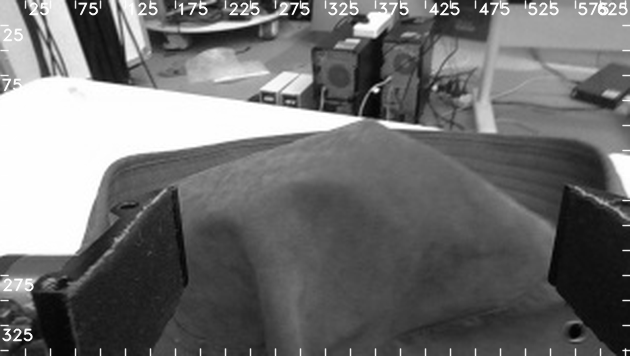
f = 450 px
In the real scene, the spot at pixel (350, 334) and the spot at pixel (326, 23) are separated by two hundred sixty centimetres, point to point.
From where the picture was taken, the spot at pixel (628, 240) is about eight centimetres away.
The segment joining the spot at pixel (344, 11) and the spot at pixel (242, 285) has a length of two hundred fifty-five centimetres.
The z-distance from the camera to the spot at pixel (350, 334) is twelve centimetres.
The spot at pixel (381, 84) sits one hundred sixty-six centimetres from the camera.
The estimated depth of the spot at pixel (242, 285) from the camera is twelve centimetres.
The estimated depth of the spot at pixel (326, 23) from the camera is two hundred fifty-five centimetres.
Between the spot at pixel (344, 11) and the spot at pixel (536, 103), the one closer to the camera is the spot at pixel (536, 103).
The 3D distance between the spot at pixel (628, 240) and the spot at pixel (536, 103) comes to two hundred seven centimetres.
